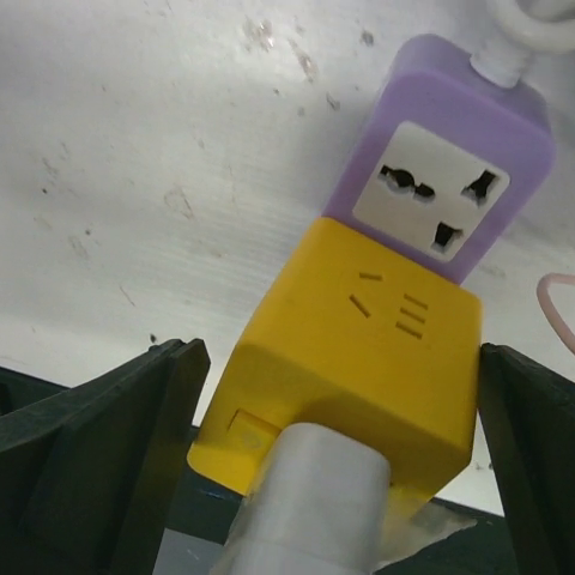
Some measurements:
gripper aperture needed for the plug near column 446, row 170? 46 mm.
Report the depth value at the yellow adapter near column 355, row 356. 120 mm.
